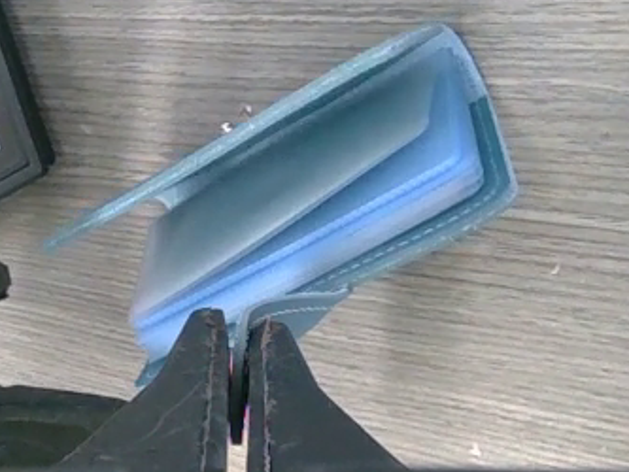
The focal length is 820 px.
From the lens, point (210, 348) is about 123 mm away.
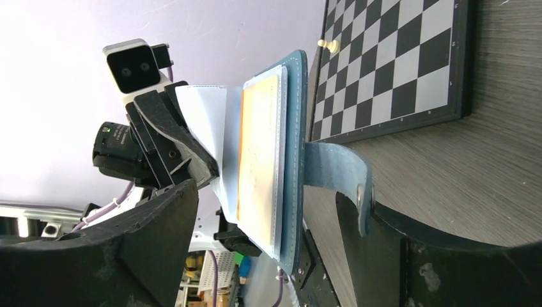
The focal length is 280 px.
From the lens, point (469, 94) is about 229 mm away.
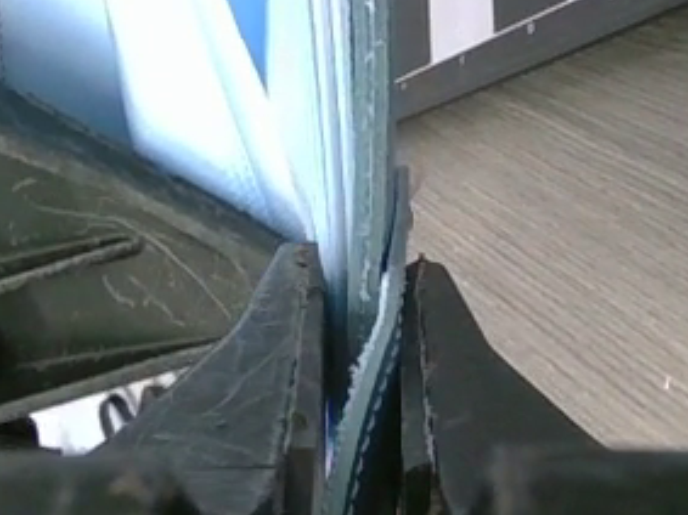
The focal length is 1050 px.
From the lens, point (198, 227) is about 172 mm away.
